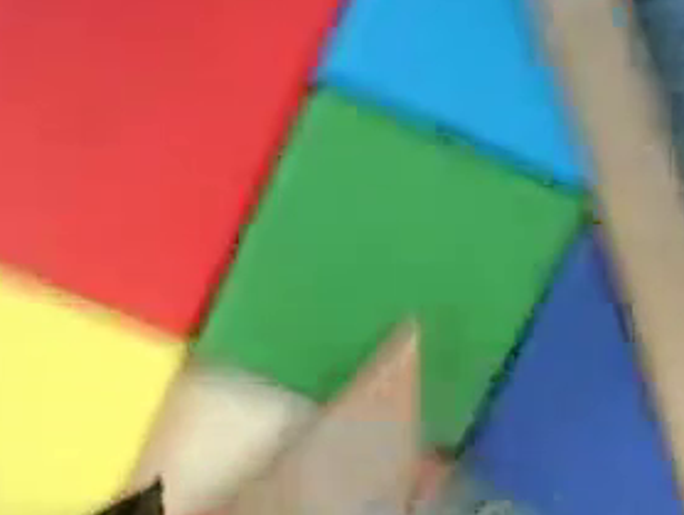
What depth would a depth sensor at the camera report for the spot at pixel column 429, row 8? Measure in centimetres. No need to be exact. 12 cm.
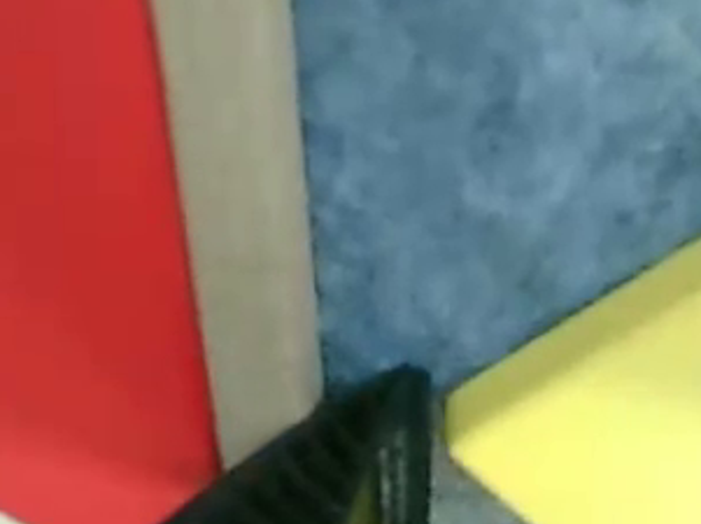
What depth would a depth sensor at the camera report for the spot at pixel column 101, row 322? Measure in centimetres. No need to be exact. 10 cm.
